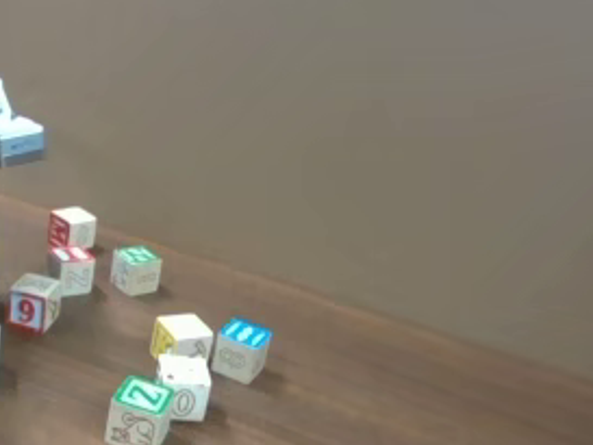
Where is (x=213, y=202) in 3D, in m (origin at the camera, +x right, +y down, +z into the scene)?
(-0.078, -0.018, 0.651)

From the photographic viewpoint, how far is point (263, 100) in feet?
2.01

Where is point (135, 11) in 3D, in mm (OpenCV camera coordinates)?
(-142, -184, 617)

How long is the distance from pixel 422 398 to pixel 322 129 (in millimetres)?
235

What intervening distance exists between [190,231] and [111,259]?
0.09m

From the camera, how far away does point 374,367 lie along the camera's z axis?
1.786 feet

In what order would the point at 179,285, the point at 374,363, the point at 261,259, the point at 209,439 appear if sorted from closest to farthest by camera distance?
the point at 209,439, the point at 374,363, the point at 179,285, the point at 261,259

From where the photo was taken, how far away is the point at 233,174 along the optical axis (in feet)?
2.10

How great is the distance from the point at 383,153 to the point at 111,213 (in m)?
0.27

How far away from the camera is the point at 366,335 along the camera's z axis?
59.5 cm

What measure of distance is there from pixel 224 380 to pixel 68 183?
31.0 cm

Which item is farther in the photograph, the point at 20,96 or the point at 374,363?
the point at 20,96

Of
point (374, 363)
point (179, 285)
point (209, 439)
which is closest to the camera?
point (209, 439)

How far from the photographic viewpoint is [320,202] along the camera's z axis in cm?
62.9

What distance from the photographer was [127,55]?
62.9cm

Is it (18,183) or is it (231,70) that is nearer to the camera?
(231,70)

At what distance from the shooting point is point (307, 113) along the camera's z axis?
610 millimetres

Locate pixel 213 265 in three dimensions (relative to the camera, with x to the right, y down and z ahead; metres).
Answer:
(-0.078, 0.041, 0.651)

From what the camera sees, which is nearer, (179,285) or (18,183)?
(179,285)

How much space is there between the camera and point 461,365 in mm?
582

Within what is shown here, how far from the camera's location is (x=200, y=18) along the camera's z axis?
607 millimetres

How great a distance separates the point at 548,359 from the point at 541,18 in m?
0.27

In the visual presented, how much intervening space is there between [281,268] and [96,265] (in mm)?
170
